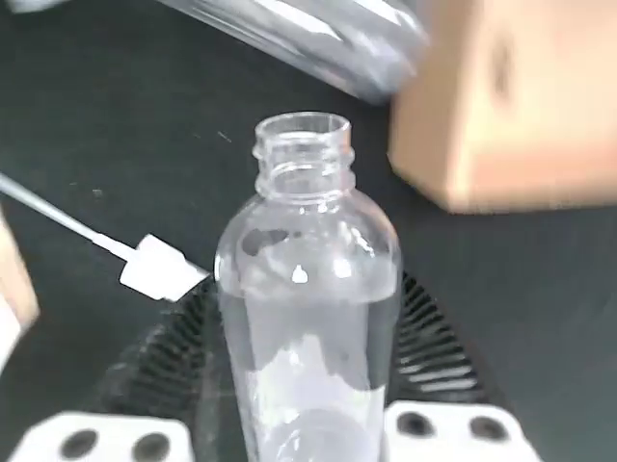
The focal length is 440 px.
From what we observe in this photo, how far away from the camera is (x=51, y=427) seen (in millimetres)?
75

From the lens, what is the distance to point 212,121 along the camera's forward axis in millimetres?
177

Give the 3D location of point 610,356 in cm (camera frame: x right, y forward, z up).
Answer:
(21.7, 30.8, -9.3)

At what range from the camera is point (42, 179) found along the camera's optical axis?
17.1 cm

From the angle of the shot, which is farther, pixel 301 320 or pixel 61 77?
pixel 61 77

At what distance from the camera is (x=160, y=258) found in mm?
194

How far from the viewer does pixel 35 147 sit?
166 millimetres

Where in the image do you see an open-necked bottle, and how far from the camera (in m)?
[308, 319], 0.106 m

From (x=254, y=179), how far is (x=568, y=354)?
249mm

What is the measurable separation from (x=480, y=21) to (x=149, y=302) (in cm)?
17.2

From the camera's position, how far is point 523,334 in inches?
10.86

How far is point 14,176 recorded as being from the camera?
168 millimetres

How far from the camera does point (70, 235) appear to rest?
0.182 m

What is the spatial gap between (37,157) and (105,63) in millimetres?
45

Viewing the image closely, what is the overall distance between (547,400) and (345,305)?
0.281 m

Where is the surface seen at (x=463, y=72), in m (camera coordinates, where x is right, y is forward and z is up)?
(0.050, 0.137, 0.048)

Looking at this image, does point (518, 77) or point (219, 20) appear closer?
point (219, 20)

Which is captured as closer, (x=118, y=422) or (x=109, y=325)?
(x=118, y=422)
